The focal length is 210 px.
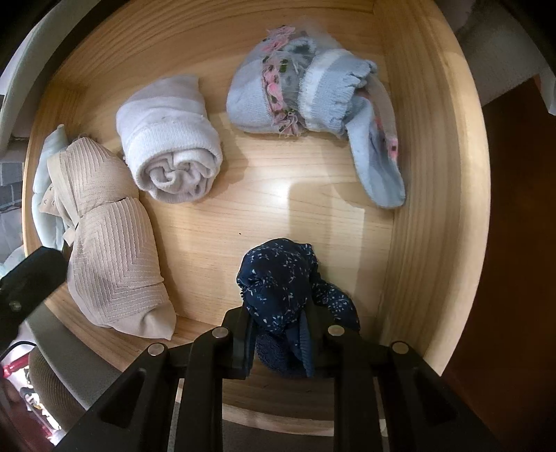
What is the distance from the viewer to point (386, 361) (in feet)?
0.207

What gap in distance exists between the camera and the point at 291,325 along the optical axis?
0.091 metres

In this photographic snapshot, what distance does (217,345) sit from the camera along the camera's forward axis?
0.074 meters

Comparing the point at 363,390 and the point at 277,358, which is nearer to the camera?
the point at 363,390

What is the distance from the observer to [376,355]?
0.066m

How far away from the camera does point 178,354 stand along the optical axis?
7.2cm

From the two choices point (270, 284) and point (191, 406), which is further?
point (270, 284)

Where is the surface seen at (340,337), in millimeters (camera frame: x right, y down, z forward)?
(26, 41, 76)

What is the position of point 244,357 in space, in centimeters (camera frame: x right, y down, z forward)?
(-1.2, 4.6, 7.1)

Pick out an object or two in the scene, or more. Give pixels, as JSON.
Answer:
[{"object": "open wooden drawer", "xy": [434, 209]}, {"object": "white roll", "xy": [170, 153]}, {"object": "beige ribbed bra", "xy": [111, 250]}, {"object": "pale blue floral roll", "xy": [306, 97]}]

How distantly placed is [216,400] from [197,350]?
0.074 ft

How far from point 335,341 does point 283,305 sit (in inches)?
1.08

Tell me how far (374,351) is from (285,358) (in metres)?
0.050

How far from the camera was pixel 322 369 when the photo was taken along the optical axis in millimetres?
65

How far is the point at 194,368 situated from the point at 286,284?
0.055 metres

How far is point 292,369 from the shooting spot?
103 millimetres

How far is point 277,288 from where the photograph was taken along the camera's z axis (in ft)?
0.306

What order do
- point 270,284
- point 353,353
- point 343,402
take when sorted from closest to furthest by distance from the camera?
1. point 343,402
2. point 353,353
3. point 270,284
